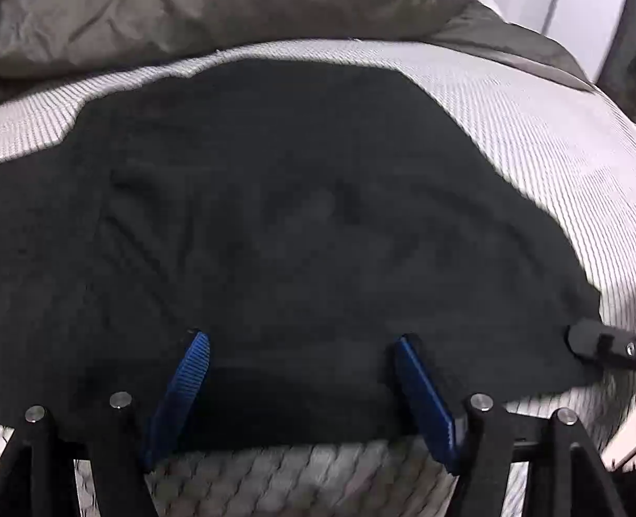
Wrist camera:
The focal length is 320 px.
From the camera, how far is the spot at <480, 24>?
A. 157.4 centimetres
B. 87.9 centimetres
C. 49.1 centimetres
C. 49.1 centimetres
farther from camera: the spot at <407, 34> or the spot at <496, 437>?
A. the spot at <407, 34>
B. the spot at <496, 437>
A. the spot at <407, 34>
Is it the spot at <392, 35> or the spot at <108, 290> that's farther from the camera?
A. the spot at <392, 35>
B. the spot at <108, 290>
A. the spot at <392, 35>
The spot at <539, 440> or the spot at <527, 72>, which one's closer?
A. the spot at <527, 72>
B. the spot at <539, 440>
B. the spot at <539, 440>
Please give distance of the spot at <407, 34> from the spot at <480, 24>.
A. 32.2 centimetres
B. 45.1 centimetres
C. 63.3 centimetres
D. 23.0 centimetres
D. 23.0 centimetres
